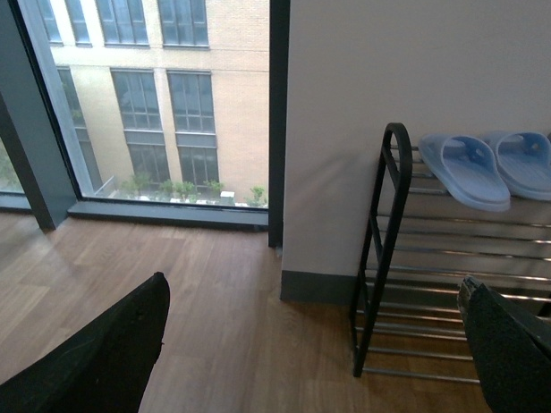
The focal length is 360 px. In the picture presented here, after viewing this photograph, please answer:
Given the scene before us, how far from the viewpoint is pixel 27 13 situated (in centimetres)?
98.3

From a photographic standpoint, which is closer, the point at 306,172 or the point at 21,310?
the point at 306,172

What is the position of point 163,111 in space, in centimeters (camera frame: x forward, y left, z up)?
(109.9, 34.4, 29.2)

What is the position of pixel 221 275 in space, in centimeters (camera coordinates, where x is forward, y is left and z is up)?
(100.6, 15.2, -19.6)

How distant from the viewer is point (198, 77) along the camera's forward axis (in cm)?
102.0

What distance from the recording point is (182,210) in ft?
4.135

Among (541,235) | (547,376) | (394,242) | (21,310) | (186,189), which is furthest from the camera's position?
(186,189)

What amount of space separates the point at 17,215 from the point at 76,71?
588 mm

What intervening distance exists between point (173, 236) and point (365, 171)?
0.725 meters

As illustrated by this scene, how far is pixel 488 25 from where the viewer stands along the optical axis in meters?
0.498

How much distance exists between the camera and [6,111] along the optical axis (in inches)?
40.41

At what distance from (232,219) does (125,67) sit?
562 mm

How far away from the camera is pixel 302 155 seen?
0.674m

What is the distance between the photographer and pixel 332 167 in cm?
67.6

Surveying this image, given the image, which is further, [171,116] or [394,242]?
[171,116]

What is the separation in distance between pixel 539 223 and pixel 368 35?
481 millimetres

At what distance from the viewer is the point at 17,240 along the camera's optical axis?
3.797 feet

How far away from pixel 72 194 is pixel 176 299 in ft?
2.194

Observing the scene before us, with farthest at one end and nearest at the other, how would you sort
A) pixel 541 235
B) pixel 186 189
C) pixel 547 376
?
pixel 186 189 > pixel 541 235 > pixel 547 376

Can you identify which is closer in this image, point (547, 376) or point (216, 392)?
point (547, 376)

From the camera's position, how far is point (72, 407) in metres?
0.061

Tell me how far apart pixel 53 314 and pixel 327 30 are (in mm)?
920

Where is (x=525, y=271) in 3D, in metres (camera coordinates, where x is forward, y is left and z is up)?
(0.738, -0.526, -0.137)
